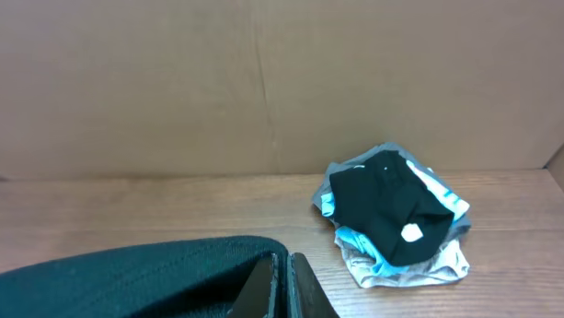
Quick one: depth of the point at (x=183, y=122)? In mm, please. approx. 665 mm
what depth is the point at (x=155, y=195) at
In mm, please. approx. 810 mm
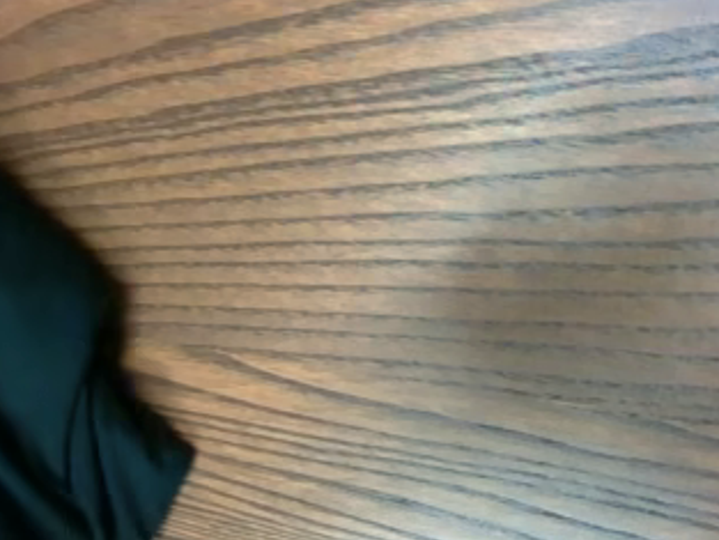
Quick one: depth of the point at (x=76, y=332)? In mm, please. approx. 247 mm
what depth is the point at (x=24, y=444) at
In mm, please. approx. 259 mm
